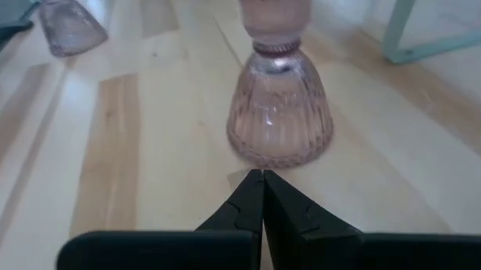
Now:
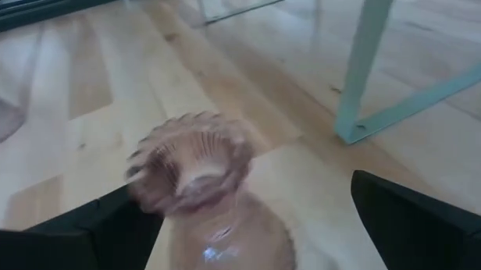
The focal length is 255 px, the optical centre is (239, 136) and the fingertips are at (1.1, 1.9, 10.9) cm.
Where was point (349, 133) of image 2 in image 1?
[395, 55]
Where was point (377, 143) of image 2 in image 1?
[424, 66]
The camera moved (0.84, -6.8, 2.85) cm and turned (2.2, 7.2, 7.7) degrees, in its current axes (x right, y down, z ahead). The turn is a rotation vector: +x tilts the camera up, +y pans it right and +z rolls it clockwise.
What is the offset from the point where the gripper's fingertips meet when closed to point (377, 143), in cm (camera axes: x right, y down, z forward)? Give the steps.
Same point in image 1: (424, 66)
Lens distortion: small
Corrected for the turn = (424, 66) rotated by (-2.2, -7.2, -7.7) degrees = (368, 61)
Parallax in y = 61 - 143 = -82 px
Pixels from centre = 61 - 136 = -75 px
Depth = (focal length * move down - pixels from centre * move ahead) / parallax = (255 * (-6.8) - (-75) * 2.85) / (-82) = (-1734 - (-213.75)) / (-82) = -1520.25 / (-82) = 18.5 cm
Right of the camera = (x - centre x) * depth / focal length = (377 - 239) * 18.5 / 255 = 10.0 cm
Down from the camera = (y - centre y) * depth / focal length = (143 - 136) * 18.5 / 255 = 0.5 cm
From the fingertips = (right, down, depth) - fingertips = (10.0, 0.5, 18.5) - (1.1, 1.9, 10.9) = (8.9, -1.4, 7.6) cm
Would closing now pinch that exact spot? no
